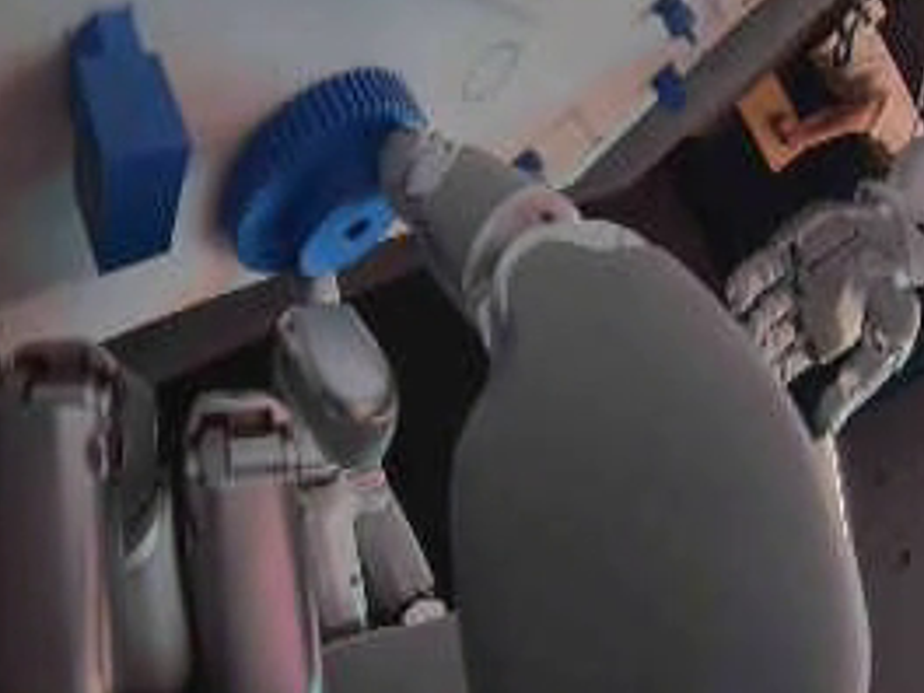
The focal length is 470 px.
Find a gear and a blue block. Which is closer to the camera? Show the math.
Gear: at (320, 169), depth ≈ 11.3 cm
Blue block: at (124, 134), depth ≈ 5.1 cm
Comparison: 5.1 < 11.3
Closer: blue block
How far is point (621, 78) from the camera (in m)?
0.251
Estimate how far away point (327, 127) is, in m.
0.103
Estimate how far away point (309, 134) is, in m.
0.102
